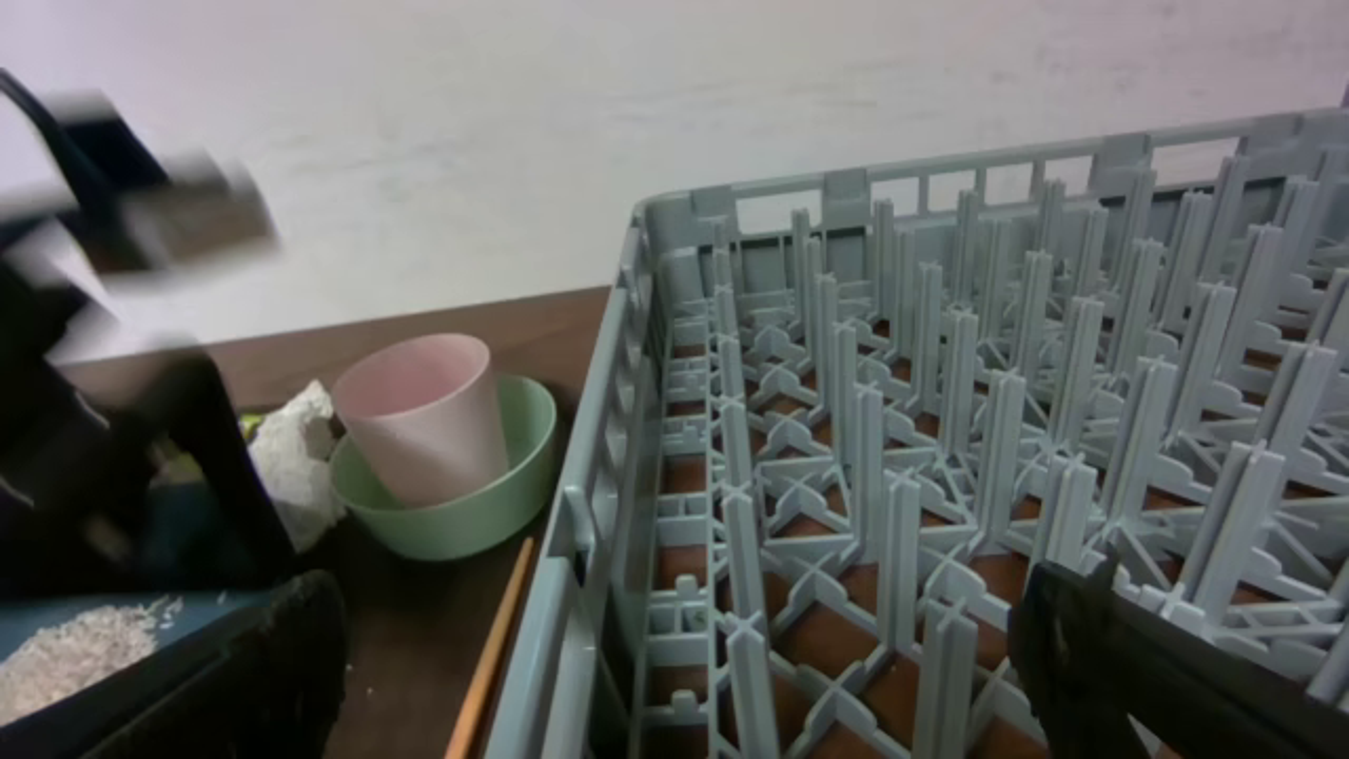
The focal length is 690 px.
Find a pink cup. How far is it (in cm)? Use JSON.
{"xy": [409, 372], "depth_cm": 35.1}
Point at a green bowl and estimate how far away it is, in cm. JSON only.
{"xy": [447, 530], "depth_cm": 31.6}
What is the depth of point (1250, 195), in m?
0.439
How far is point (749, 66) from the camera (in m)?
0.533
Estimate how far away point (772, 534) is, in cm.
32.6
